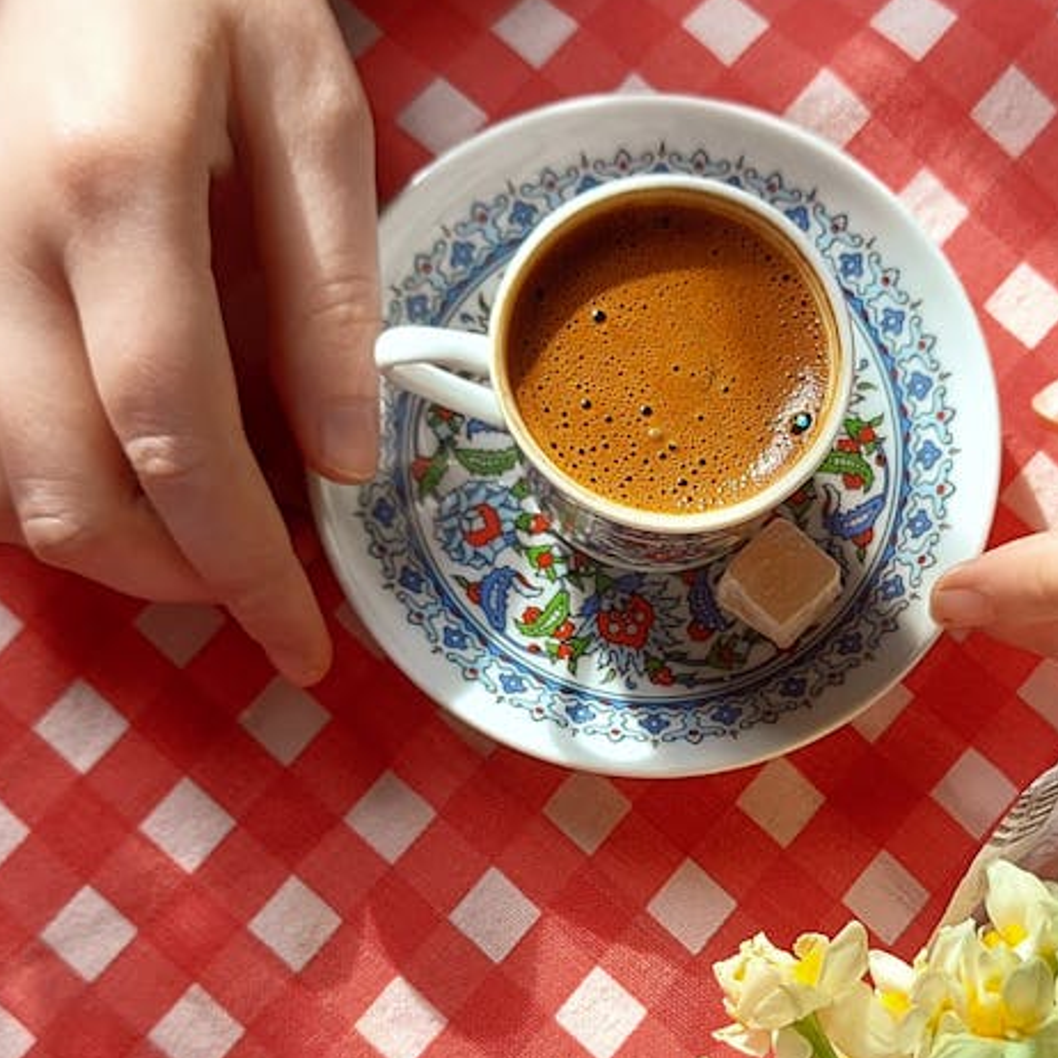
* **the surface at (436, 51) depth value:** 50.2 cm
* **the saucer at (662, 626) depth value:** 48.9 cm
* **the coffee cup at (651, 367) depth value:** 47.9 cm
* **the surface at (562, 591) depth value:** 49.1 cm
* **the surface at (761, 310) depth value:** 48.1 cm
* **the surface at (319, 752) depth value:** 48.8 cm
